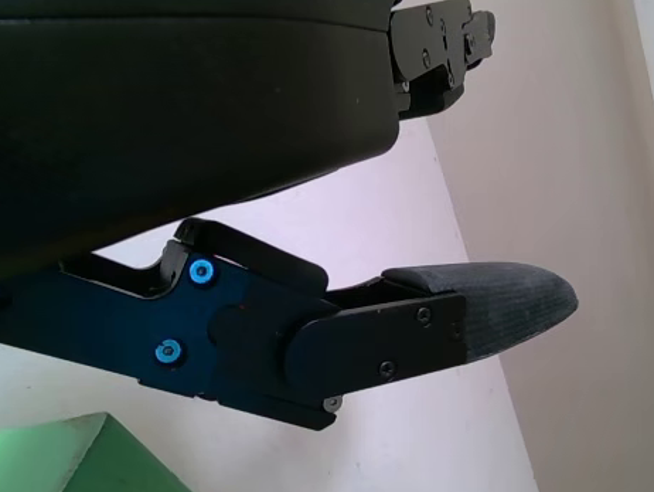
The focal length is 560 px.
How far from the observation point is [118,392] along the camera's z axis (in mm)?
170

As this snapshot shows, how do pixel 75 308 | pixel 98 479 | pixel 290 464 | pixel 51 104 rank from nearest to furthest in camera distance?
pixel 51 104 < pixel 75 308 < pixel 98 479 < pixel 290 464

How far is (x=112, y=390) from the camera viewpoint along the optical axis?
168mm

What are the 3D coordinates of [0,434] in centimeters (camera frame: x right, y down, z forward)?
(-7.5, 4.4, 12.9)

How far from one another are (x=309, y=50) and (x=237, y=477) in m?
0.17

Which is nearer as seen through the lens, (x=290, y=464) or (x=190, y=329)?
(x=190, y=329)

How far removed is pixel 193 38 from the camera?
0.06 metres

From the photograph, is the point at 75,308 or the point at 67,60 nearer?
the point at 67,60

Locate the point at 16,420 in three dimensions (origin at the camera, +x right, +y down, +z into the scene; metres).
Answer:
(-0.079, 0.045, 0.142)

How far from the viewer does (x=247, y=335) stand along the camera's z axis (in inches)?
3.25

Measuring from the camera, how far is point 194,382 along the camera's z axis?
0.08 m

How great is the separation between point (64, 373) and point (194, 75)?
0.13m

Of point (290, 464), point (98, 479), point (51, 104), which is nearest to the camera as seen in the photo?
point (51, 104)

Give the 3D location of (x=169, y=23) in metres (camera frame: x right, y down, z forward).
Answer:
(-0.015, -0.022, 0.056)

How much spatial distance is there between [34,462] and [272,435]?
12.2 cm

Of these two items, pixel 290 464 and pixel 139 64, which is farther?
pixel 290 464

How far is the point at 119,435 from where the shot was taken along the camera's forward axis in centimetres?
11.0

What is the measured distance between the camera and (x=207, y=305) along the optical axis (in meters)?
0.08

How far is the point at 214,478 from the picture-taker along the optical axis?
0.630 feet

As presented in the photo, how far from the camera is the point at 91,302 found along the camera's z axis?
0.07 meters

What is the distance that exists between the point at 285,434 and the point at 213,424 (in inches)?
1.66

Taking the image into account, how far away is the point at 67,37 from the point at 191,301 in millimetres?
38
